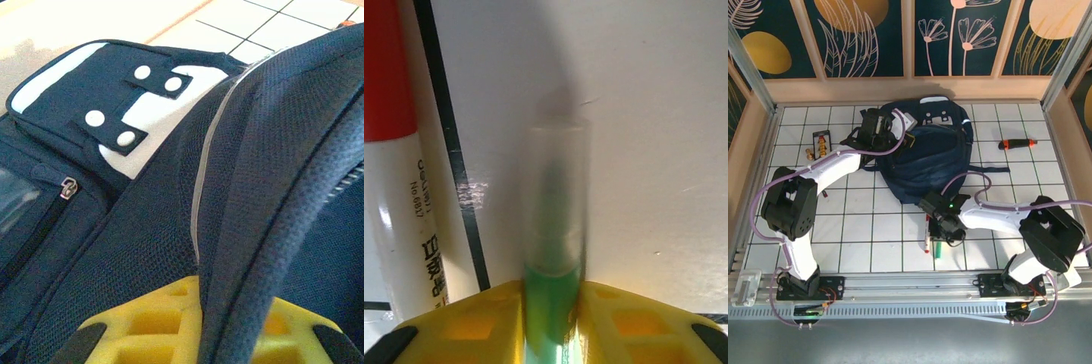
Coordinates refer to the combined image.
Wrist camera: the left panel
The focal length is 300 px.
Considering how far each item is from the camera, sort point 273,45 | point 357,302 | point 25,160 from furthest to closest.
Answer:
point 273,45 > point 25,160 > point 357,302

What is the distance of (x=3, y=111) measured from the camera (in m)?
0.367

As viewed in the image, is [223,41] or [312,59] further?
[223,41]

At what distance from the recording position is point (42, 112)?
0.248 metres

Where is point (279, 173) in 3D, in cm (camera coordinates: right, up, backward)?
(2.0, 0.2, -6.1)

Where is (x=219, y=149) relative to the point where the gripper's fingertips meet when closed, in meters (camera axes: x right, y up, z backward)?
(0.004, 0.045, -0.005)

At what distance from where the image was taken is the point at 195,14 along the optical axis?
49.8 centimetres

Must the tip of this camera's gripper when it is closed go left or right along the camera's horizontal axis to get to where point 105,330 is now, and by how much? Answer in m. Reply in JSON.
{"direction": "left", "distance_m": 0.024}

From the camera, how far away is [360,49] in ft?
0.234

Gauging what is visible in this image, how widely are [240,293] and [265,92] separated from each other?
5.8 centimetres

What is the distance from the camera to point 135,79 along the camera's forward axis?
0.254 meters

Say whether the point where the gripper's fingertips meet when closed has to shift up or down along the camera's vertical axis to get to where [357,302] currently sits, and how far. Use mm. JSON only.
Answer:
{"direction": "down", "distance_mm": 30}

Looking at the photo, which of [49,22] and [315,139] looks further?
[49,22]

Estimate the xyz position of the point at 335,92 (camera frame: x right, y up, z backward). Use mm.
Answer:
(34, 20, -64)

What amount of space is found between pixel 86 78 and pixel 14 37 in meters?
0.143

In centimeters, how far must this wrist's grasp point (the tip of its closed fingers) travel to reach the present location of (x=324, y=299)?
9.2

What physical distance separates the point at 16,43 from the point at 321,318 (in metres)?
0.398

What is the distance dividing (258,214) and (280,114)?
2.9 cm

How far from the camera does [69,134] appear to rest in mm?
233

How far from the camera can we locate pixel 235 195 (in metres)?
0.072

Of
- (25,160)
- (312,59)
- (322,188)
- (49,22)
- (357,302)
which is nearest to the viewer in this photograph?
(322,188)

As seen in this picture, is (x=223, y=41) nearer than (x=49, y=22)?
No

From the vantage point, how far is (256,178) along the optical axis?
67mm

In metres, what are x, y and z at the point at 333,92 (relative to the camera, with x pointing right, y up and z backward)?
(0.034, 0.020, -0.065)

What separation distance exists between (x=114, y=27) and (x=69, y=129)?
0.257m

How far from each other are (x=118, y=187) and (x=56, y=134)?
2.81 inches

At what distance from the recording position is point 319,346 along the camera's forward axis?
5.4cm
